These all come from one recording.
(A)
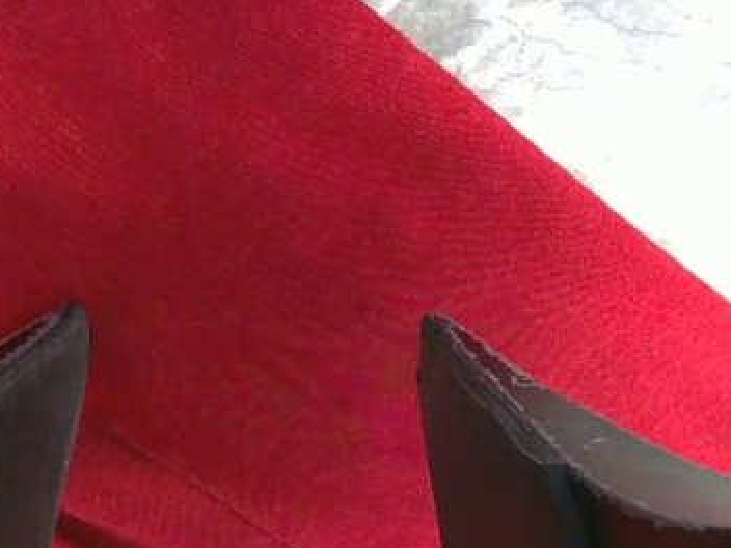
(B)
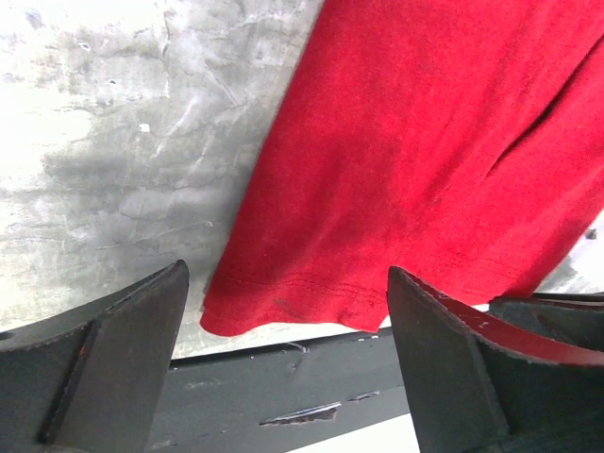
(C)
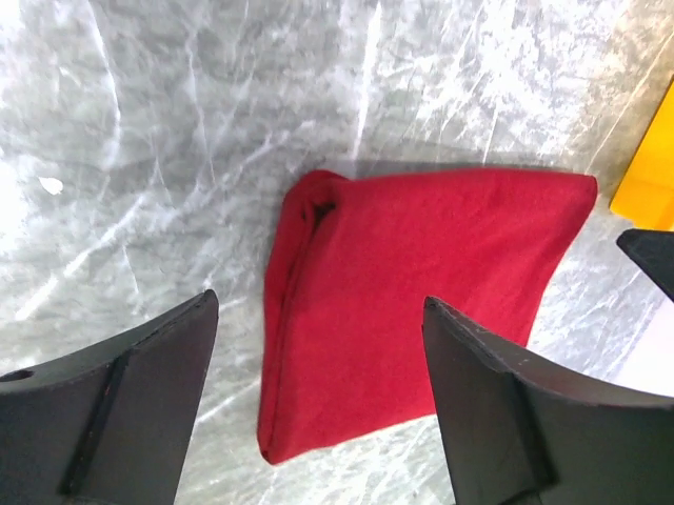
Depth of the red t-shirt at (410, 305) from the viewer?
around 0.279 m

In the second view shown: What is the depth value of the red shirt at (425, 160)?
around 0.166 m

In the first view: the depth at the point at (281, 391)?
around 0.167 m

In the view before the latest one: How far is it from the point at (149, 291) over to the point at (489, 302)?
around 0.242 m

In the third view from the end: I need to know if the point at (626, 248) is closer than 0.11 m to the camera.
no

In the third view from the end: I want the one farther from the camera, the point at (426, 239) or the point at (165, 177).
the point at (426, 239)

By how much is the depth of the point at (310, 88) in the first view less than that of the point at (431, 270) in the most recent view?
0.124 m

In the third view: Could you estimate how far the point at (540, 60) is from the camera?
around 0.274 m

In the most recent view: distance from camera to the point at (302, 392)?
around 0.268 m

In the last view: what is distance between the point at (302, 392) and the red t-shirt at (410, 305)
around 0.091 m

